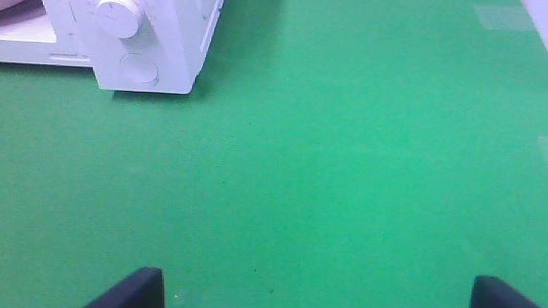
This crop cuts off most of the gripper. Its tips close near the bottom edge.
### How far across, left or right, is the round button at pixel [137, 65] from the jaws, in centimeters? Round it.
Left 17 centimeters

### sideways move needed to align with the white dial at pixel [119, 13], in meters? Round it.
Left 0.16 meters

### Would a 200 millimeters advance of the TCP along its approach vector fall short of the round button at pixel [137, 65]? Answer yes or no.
Yes

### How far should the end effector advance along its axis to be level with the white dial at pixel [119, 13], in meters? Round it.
Roughly 0.35 meters

